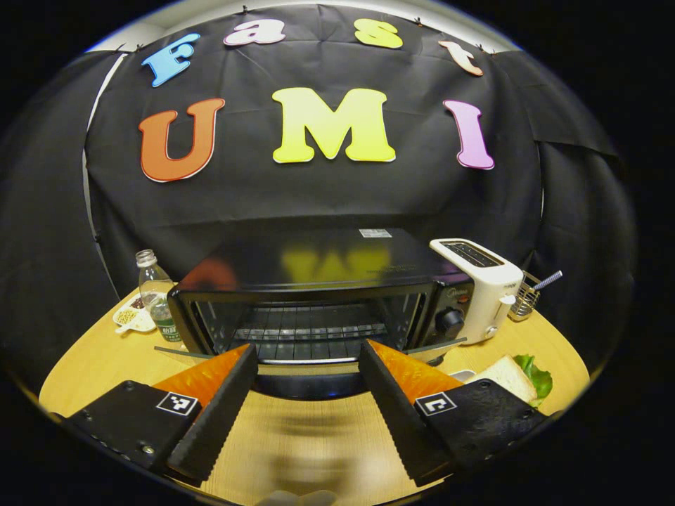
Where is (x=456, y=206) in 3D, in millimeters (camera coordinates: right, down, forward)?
(381, -166, 628)

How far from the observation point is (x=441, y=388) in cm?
8.3

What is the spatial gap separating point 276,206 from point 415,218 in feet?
1.291

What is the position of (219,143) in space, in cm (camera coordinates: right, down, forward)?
(-31.5, -35.2, 48.8)

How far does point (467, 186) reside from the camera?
2.003 feet

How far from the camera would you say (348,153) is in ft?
1.812

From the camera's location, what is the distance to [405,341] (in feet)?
0.809

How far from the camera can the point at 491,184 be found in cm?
61.2

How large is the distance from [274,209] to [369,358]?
0.513 m

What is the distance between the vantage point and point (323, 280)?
202 millimetres

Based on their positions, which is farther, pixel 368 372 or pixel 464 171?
pixel 464 171

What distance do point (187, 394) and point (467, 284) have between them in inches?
9.66

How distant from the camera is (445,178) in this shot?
597 millimetres

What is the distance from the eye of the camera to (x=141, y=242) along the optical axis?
1.705 feet

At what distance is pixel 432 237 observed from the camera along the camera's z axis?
0.648 metres

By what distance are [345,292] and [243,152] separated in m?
0.538

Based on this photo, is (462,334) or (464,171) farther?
(464,171)

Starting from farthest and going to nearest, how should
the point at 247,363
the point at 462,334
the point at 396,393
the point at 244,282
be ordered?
the point at 462,334 → the point at 244,282 → the point at 247,363 → the point at 396,393

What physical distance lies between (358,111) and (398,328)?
0.626 m

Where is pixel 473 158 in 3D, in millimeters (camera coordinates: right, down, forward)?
(465, -357, 587)

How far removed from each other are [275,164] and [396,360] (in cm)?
57.0

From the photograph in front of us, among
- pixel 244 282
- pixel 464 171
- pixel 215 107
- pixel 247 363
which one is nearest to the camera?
pixel 247 363

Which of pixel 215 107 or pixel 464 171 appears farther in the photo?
pixel 464 171
